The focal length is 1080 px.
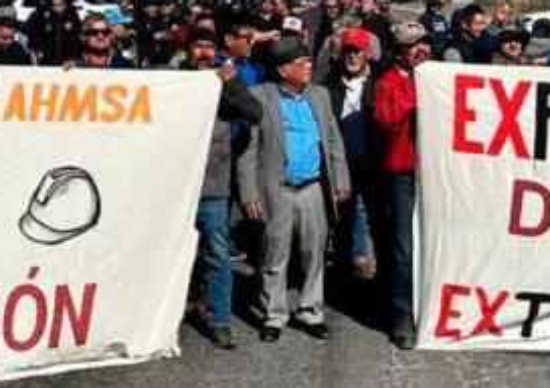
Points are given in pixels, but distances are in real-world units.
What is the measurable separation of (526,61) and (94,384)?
14.6ft

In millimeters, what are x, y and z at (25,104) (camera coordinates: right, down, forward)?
(-1241, -451, 5458)

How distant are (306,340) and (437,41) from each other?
4.18 m

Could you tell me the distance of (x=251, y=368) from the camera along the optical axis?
18.1 feet

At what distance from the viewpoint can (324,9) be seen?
12.6 m

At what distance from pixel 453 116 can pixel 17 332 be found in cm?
246

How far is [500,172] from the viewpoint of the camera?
5649 millimetres

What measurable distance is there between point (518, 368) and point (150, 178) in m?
2.09

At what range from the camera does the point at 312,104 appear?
6.00 m

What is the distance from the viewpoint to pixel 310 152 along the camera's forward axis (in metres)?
5.92

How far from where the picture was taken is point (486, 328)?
569 cm

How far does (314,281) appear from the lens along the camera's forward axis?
20.0 feet

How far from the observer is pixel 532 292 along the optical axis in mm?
5648

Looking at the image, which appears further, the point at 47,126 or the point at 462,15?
the point at 462,15

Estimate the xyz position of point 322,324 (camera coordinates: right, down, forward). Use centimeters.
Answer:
(27, 73, 608)

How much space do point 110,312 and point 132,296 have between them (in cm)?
13

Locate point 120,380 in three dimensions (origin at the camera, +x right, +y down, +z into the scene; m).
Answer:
(-0.74, 0.90, 5.35)

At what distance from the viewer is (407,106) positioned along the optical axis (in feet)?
19.1

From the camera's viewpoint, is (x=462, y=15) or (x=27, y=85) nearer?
(x=27, y=85)

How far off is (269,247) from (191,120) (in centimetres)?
86
